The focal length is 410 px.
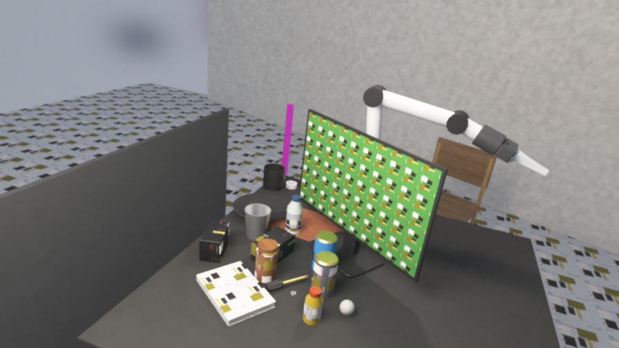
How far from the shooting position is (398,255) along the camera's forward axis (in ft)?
3.822

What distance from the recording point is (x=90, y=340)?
92.8 centimetres

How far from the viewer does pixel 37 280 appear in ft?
3.673

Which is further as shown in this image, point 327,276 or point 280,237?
point 280,237

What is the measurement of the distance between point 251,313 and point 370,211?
1.480 ft

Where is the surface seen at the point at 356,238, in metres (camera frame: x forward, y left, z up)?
(1.298, -0.149, -0.206)

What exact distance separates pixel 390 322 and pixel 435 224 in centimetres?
63.0

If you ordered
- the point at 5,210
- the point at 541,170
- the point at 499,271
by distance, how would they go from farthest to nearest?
the point at 499,271
the point at 541,170
the point at 5,210

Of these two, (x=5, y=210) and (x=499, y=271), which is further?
(x=499, y=271)

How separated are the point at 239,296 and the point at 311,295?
0.202m

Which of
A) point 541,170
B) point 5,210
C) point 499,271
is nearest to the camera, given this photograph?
point 5,210

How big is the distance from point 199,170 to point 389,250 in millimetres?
948

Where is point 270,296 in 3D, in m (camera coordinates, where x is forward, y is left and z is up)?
(1.100, 0.106, -0.332)

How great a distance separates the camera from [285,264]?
1.271m

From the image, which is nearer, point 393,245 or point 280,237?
point 393,245

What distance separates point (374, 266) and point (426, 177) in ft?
1.286

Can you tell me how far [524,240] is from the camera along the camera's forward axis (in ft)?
5.175

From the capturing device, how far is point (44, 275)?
3.731ft

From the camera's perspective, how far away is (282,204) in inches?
62.73

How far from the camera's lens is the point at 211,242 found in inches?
47.62

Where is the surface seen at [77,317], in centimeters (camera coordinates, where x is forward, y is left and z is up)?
(129.4, 73.8, -45.6)

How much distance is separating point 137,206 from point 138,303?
478 millimetres

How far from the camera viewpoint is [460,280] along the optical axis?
1294mm
